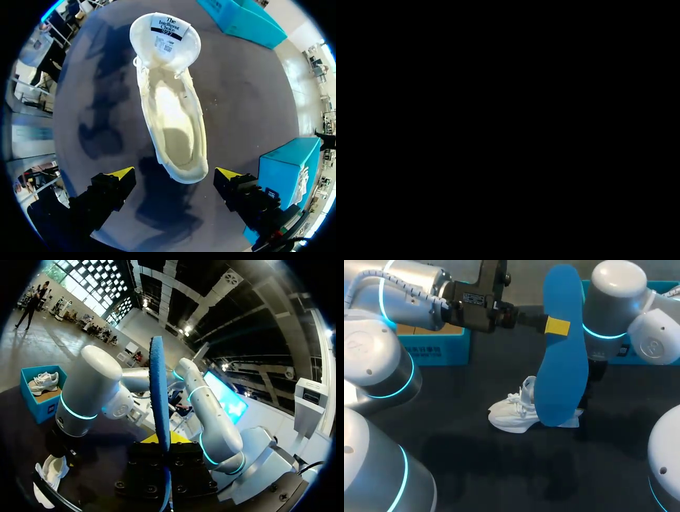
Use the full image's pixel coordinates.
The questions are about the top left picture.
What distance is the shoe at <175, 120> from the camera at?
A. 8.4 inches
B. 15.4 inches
A
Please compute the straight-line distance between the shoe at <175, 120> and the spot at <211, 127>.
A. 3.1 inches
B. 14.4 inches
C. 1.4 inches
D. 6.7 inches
A
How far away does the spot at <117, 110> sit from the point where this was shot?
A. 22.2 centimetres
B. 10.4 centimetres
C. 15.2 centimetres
A
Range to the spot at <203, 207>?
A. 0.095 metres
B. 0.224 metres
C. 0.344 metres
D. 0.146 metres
B
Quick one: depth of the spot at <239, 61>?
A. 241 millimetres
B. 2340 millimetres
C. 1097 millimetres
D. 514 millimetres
A
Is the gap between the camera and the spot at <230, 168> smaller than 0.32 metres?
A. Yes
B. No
A
